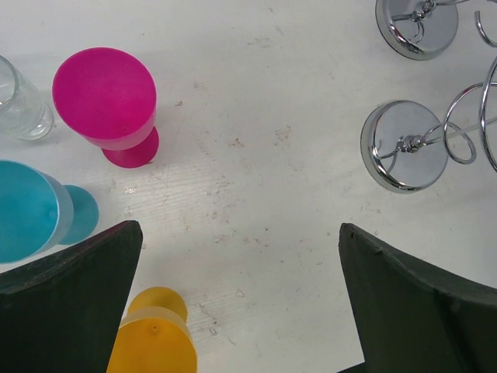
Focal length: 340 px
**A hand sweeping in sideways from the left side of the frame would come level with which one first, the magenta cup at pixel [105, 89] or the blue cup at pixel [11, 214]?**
The blue cup.

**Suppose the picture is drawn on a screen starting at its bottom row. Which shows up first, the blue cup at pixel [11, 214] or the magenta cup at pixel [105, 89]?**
The blue cup.

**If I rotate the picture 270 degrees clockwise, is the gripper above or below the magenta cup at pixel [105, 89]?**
Above.

